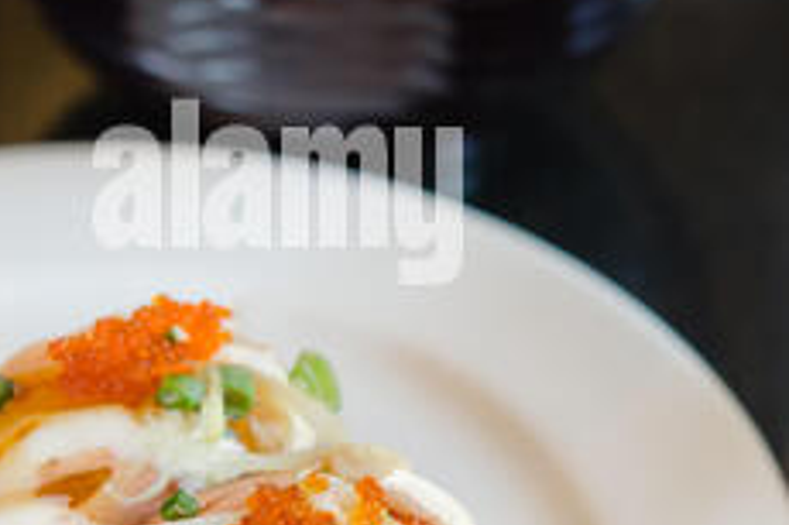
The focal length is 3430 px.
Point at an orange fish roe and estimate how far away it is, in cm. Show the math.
Location: (138, 351)
Endpoints: (63, 379), (228, 317)
Apparent size = sqrt((228 - 63)^2 + (379 - 317)^2) = 176 px
Physical size ≈ 2.0 cm
Depth = focal length * physical size / apparent size = 3430 * 2.0 / 176 = 39.0 cm
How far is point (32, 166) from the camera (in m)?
0.460
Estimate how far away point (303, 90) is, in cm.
44.8
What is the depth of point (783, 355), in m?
0.456
